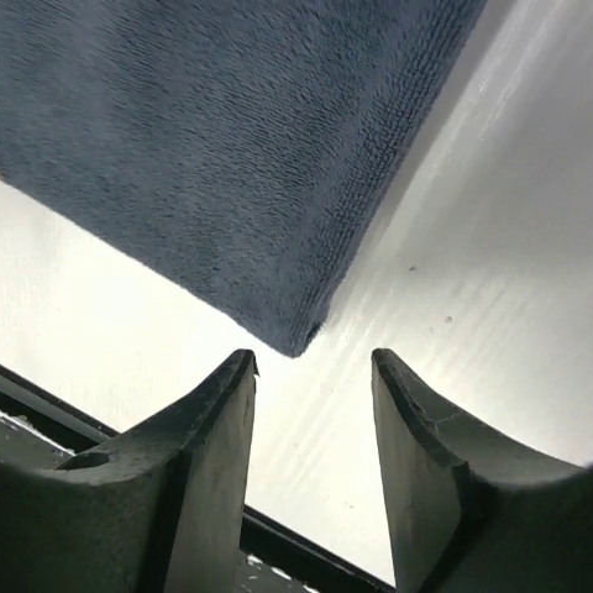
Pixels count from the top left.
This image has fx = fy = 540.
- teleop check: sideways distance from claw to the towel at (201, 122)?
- left by 32 mm
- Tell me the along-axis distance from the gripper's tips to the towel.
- about 57 mm
